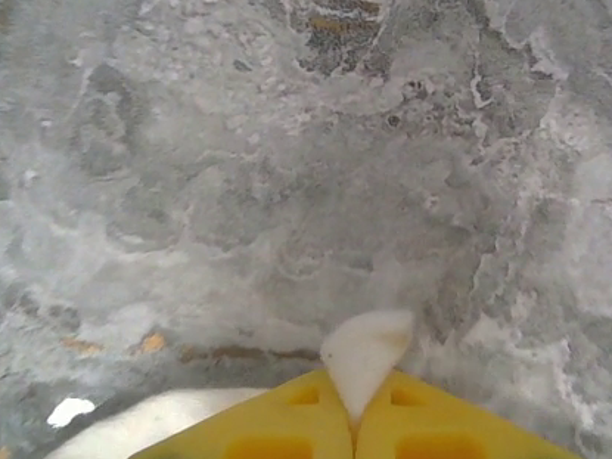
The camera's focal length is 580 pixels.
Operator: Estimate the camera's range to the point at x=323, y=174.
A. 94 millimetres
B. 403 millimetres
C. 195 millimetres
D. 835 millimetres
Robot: A.
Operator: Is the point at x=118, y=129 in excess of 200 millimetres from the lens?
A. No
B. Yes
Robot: A.
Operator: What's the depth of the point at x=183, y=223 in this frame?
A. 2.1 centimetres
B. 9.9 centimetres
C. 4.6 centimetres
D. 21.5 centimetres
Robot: B.
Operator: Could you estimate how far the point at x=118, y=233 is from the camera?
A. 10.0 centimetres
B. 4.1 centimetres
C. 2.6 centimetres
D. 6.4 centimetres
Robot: A.
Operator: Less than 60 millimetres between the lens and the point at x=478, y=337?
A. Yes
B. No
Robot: B.
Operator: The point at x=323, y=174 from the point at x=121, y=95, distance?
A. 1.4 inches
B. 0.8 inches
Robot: A.
